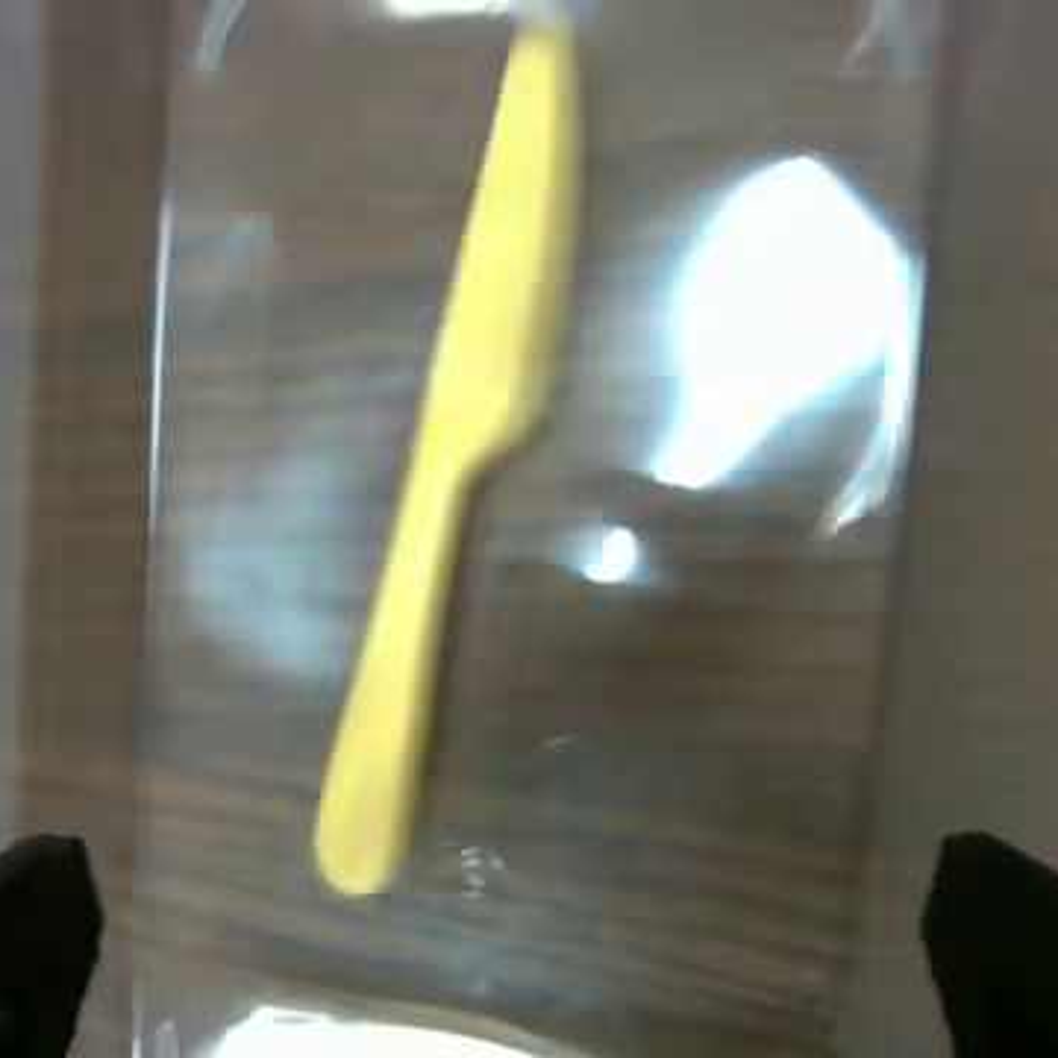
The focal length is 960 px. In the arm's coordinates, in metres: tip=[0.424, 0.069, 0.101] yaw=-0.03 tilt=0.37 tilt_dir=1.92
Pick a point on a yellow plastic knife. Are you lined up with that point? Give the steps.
Yellow plastic knife: at (448, 504)
Where the gripper would land: (573, 650)
Error right in the picture ~ -0.027 m
Error up in the picture ~ 0.030 m
Picture right, in the arm's axes = (cos(yaw), sin(yaw)) = (cos(-0.03), sin(-0.03)) = (1.000, -0.030)
Picture up, in the arm's axes = (-sin(yaw), cos(yaw)) = (0.030, 1.000)
Move = error right * picture right + error up * picture up = -0.027 * (1.000, -0.030) + 0.030 * (0.030, 1.000) = (-0.026, 0.031) m
Goal = tip + move = (0.424, 0.069) + (-0.026, 0.031) = (0.398, 0.100) m
Distance to move = sqrt((-0.026)**2 + 0.031**2) = 0.040 m
Lined up (within 0.02 m)? 0.040 >= 0.02, so no
